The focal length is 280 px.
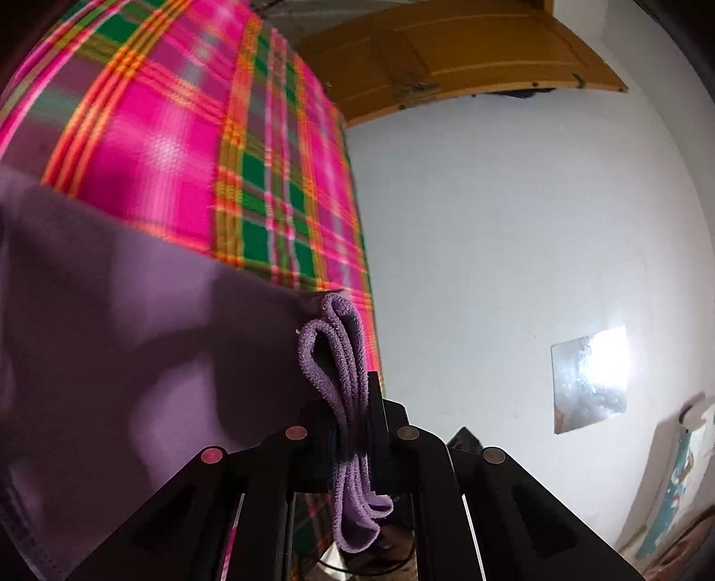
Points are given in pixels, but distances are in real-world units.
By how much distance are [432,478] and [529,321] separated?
3.486 ft

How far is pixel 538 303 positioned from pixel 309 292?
983mm

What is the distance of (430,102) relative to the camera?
32.02 inches

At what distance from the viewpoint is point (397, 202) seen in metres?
1.093

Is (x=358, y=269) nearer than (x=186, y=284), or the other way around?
(x=186, y=284)

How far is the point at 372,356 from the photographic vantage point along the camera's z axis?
0.423m

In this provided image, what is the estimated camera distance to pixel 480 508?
0.188 ft

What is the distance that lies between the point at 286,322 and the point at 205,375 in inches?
3.34

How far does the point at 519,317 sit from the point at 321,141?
91.8 cm

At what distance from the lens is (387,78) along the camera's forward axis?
851 millimetres

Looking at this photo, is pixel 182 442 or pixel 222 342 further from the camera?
pixel 222 342

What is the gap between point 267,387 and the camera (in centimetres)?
18.3

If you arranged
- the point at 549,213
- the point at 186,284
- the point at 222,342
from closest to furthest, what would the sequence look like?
the point at 186,284 < the point at 222,342 < the point at 549,213

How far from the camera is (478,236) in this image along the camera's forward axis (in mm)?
975

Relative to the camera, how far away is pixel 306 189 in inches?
12.71

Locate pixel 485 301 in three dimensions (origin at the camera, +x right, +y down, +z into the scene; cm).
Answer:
(49.1, -2.1, 97.2)

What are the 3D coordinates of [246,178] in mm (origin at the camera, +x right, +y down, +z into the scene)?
(-99, -116, 215)

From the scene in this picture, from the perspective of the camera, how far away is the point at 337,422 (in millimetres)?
100

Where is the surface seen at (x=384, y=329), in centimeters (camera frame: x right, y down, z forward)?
(11.3, 9.1, 111.6)

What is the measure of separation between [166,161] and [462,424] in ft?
3.871

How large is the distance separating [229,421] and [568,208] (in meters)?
1.263

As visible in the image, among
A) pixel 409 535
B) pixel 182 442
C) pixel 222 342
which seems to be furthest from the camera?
pixel 409 535

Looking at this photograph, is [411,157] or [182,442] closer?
[182,442]
